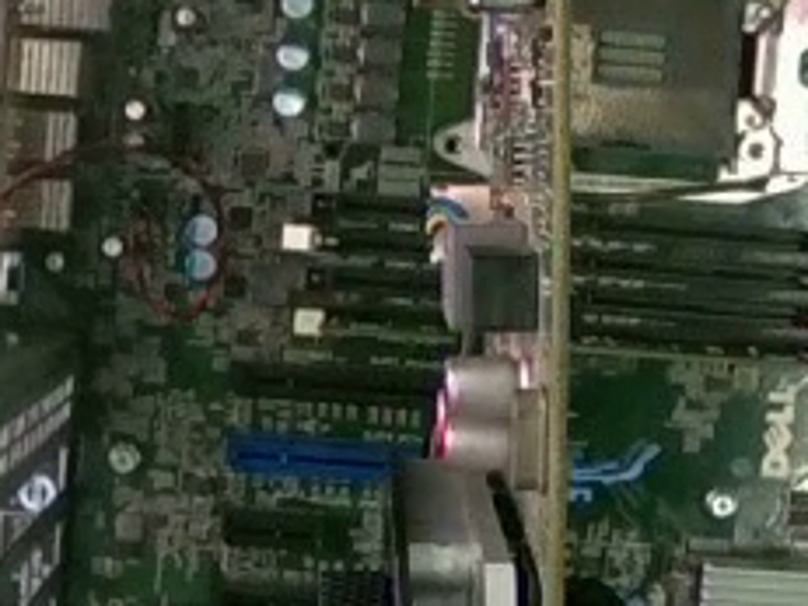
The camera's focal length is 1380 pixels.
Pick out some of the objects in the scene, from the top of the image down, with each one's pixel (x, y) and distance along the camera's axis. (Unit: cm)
blue plastic part: [260, 453]; 37.2 cm
blue plastic part: [592, 478]; 37.2 cm

